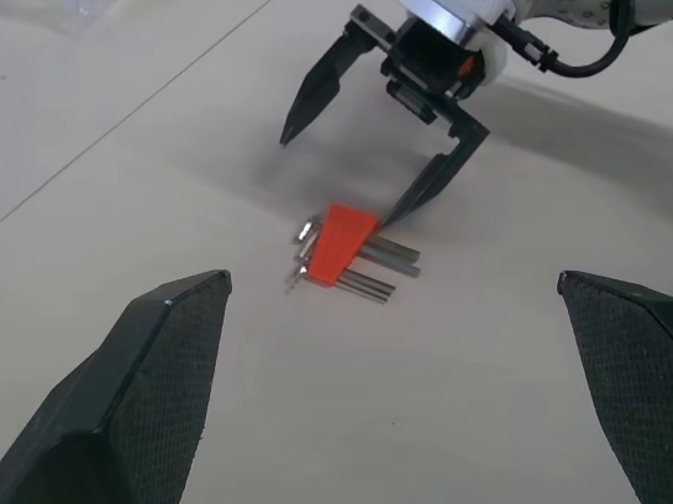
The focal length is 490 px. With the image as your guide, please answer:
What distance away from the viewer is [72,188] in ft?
0.997

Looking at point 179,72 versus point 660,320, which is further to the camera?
point 179,72

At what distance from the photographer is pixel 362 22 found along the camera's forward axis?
10.06 inches

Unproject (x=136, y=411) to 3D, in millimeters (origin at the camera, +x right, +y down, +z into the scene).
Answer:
(-26, 21, 64)

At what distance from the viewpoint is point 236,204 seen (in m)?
0.292

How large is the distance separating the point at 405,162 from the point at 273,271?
0.113 meters

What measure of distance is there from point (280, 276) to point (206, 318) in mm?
172

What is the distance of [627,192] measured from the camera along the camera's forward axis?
295 mm

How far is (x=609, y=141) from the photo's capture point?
32.4 centimetres

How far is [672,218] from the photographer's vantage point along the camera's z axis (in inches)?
11.13

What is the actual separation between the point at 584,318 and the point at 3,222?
1.035 feet

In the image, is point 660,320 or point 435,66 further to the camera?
point 435,66

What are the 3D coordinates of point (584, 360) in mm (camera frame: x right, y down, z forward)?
(48, 21, 91)

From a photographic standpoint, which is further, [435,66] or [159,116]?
[159,116]

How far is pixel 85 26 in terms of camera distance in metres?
0.422

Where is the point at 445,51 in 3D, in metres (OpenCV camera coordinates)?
(0.056, -0.103, 0.245)

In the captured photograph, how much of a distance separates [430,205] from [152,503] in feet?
0.800

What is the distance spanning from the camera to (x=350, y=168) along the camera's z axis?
0.308m

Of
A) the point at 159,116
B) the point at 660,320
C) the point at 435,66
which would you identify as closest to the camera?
the point at 660,320

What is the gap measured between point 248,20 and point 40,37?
0.580 feet

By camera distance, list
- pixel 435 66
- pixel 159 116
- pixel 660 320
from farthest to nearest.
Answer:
1. pixel 159 116
2. pixel 435 66
3. pixel 660 320

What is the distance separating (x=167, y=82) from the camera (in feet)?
1.216
